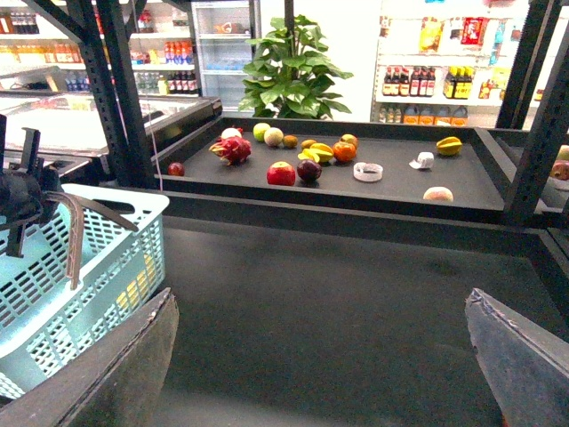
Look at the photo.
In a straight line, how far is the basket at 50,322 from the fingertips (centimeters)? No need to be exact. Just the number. 44
